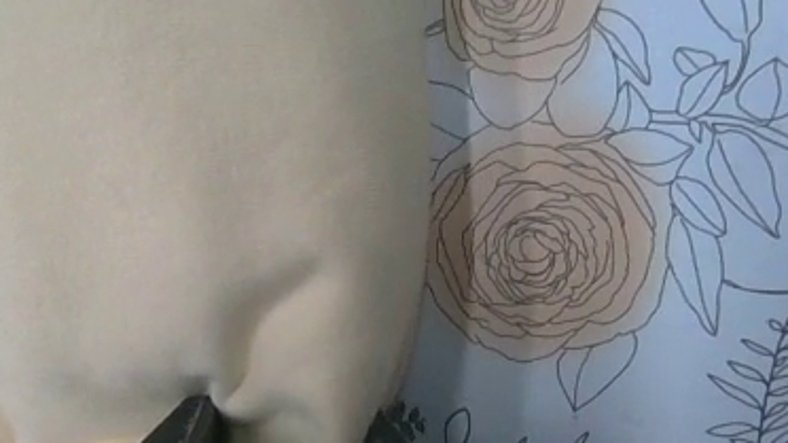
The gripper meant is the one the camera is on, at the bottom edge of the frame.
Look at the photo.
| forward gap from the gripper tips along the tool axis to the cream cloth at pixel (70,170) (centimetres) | 2.4 |
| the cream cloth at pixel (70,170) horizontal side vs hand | left |
